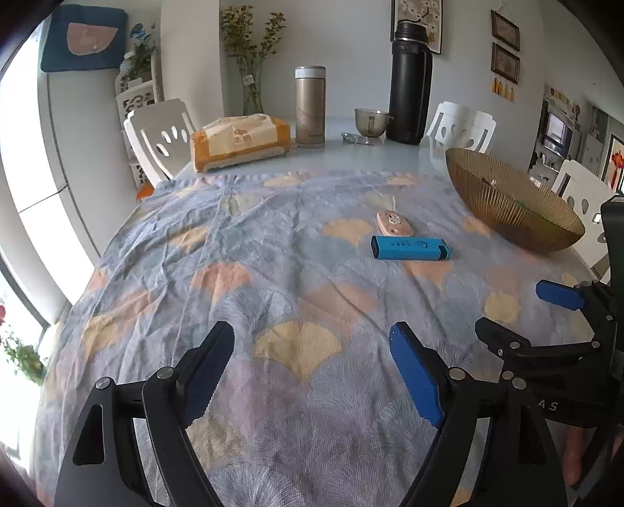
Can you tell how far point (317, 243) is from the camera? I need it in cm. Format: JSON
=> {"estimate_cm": 23.7}
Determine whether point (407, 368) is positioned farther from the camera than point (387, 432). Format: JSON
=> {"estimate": false}
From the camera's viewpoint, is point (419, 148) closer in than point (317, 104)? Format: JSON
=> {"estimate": false}
